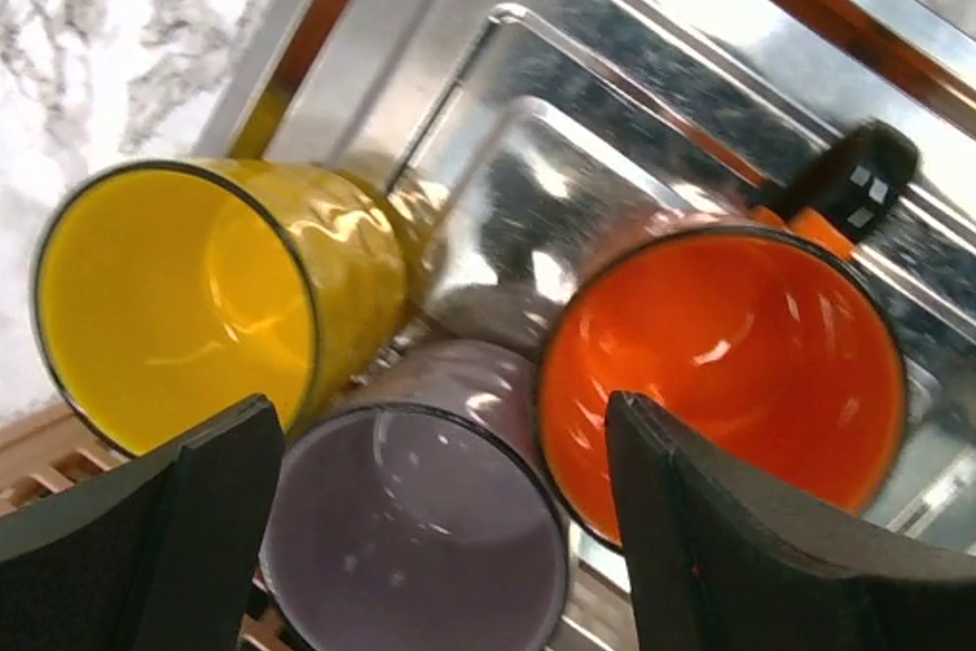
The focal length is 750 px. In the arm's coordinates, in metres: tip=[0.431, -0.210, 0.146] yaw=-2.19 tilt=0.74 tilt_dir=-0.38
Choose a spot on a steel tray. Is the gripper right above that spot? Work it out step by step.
Steel tray: pixel (720, 60)
Spot straight below the gripper: (526, 312)
Error right in the picture ≈ 0.063 m
Error up in the picture ≈ 0.084 m
Picture right, in the arm's axes = (cos(yaw), sin(yaw)) = (cos(-2.19), sin(-2.19)) = (-0.580, -0.814)
Picture up, in the arm's axes = (-sin(yaw), cos(yaw)) = (0.814, -0.580)
Move = error right * picture right + error up * picture up = 0.063 * (-0.580, -0.814) + 0.084 * (0.814, -0.580) = (0.032, -0.100) m
Target = tip + move = (0.431, -0.210) + (0.032, -0.100) = (0.463, -0.310) m
Length of the move = sqrt(0.032^2 + (-0.100)^2) = 0.105 m
Lined up (within 0.02 m)? 0.105 >= 0.02, so no
